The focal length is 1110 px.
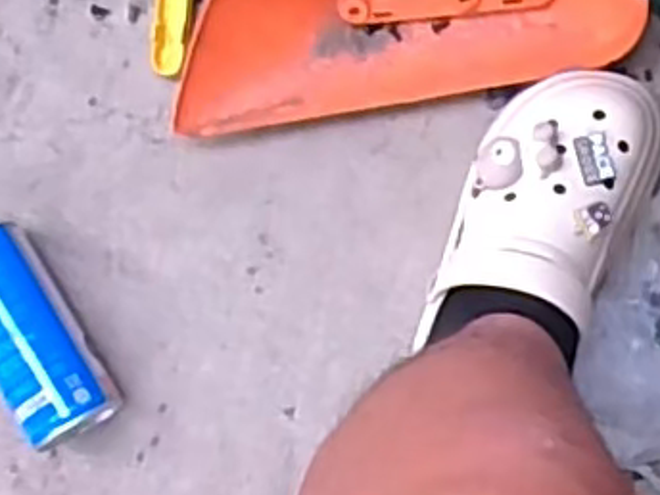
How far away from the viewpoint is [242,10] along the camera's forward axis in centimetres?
79.6

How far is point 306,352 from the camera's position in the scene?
0.834 meters

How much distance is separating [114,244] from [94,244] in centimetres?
1.5

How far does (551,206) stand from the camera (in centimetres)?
71.4

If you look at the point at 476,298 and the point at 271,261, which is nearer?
the point at 476,298

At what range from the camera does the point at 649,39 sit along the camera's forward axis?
0.768 m

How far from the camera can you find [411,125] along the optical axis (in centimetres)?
81.3

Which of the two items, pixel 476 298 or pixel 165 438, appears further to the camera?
pixel 165 438

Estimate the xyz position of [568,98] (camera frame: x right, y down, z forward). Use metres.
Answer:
(0.162, -0.101, 0.733)

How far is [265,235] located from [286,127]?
81mm

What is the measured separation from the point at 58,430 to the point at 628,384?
397 mm

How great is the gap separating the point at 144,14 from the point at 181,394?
28.7cm

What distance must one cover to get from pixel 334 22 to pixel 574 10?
0.174 metres

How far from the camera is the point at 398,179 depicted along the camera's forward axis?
2.675 ft

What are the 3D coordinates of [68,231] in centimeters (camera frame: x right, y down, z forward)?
(-19.0, -1.4, 87.7)

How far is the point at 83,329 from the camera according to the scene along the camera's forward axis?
842 millimetres

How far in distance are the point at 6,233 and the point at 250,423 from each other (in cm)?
22.2

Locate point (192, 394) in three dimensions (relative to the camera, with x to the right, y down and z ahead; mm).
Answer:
(-95, 106, 846)

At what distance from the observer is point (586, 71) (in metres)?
0.742

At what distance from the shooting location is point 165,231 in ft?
2.827
